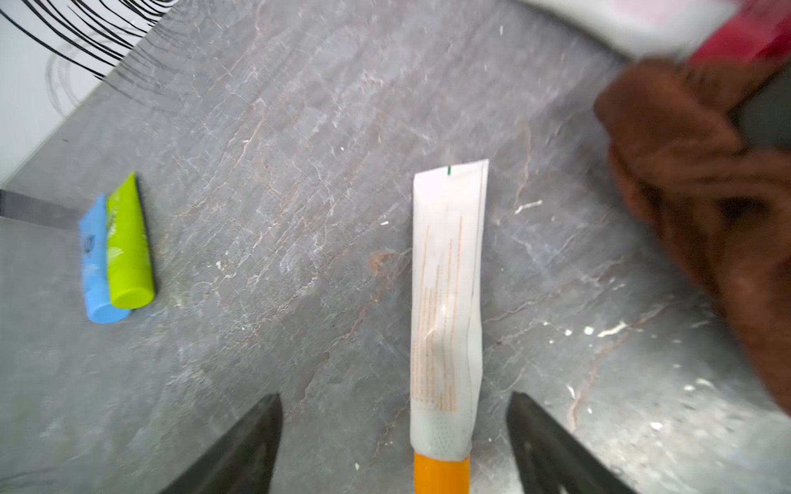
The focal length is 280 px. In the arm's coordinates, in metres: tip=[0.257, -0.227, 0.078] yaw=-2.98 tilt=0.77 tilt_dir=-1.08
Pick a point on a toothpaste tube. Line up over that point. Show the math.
Toothpaste tube: at (447, 300)
Going straight down, the gripper lands at: (422, 379)
Offset right in the image ≈ 0.014 m
Offset up in the image ≈ 0.037 m
Image right, in the arm's axes = (cos(yaw), sin(yaw)) = (cos(-2.98), sin(-2.98)) = (-0.987, -0.161)
Image up, in the arm's axes = (-sin(yaw), cos(yaw)) = (0.161, -0.987)
Move = offset right · image right + offset up · image up = 0.014 · (-0.987, -0.161) + 0.037 · (0.161, -0.987) = (-0.008, -0.039) m
Target = tip + move = (0.257, -0.227) + (-0.008, -0.039) = (0.249, -0.266) m
Distance to move = √((-0.008)² + (-0.039)²) = 0.040 m
Lined up to begin with (within 0.02 m)? 0.040 ≥ 0.02, so no
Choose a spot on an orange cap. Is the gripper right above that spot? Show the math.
Orange cap: at (441, 471)
Going straight down, the gripper lands at: (422, 379)
Offset right in the image ≈ 0.008 m
Offset up in the image ≈ -0.038 m
Image right, in the arm's axes = (cos(yaw), sin(yaw)) = (cos(-2.98), sin(-2.98)) = (-0.987, -0.161)
Image up, in the arm's axes = (-sin(yaw), cos(yaw)) = (0.161, -0.987)
Move = offset right · image right + offset up · image up = 0.008 · (-0.987, -0.161) + (-0.038) · (0.161, -0.987) = (-0.014, 0.036) m
Target = tip + move = (0.257, -0.227) + (-0.014, 0.036) = (0.243, -0.191) m
Distance to move = √((-0.014)² + 0.036²) = 0.039 m
Lined up (within 0.02 m)? 0.039 ≥ 0.02, so no
